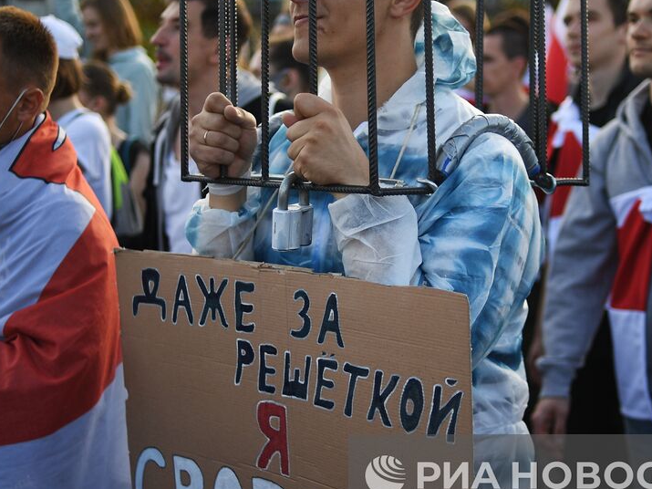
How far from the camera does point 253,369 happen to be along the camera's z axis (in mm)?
2218

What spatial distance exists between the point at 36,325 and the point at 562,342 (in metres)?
2.07

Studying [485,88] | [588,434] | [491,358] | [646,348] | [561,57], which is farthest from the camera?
[561,57]

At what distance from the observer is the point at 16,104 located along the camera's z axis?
291 cm

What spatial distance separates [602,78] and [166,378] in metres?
3.45

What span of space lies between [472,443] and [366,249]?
15.3 inches

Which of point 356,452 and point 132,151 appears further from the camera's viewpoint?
point 132,151

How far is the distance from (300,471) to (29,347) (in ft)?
2.93

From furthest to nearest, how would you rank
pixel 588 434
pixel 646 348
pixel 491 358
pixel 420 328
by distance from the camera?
pixel 588 434
pixel 646 348
pixel 491 358
pixel 420 328

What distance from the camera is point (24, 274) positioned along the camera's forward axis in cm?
278

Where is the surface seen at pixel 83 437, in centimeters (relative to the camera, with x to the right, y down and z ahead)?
(-60, 48, 284)

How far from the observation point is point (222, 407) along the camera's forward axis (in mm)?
2298

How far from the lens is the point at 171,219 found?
544cm

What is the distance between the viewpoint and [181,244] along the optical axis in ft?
17.6

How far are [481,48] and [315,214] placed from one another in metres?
0.48

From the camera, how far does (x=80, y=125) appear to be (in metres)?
5.30

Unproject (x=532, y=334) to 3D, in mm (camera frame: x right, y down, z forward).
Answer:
(1052, 458, 5813)

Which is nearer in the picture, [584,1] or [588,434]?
[584,1]

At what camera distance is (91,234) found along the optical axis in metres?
2.86

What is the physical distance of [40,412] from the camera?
2734mm

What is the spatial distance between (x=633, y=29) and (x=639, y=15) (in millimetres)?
68

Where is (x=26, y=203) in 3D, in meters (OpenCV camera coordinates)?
(-0.74, -0.10, 2.82)

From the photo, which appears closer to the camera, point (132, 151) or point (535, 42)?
point (535, 42)
